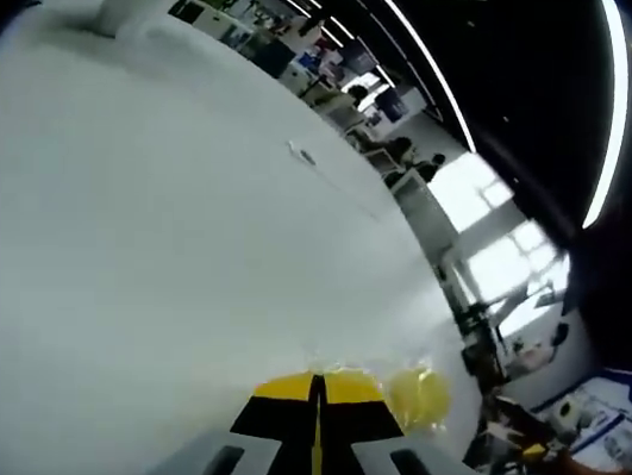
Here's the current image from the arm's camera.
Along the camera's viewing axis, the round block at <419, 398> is 203 millimetres out.
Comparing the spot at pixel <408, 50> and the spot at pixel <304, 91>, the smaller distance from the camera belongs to the spot at pixel <304, 91>.
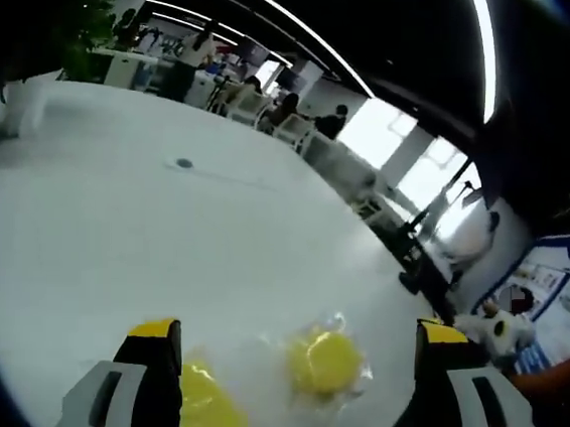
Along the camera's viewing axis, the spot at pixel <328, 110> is 5411 millimetres out.
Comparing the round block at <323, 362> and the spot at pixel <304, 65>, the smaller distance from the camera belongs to the round block at <323, 362>.
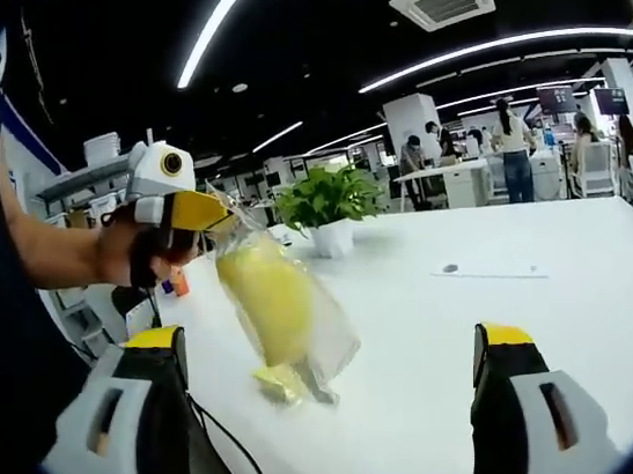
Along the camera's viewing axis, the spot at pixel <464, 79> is 3845 millimetres out.
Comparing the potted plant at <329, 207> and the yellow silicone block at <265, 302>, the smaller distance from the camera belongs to the yellow silicone block.
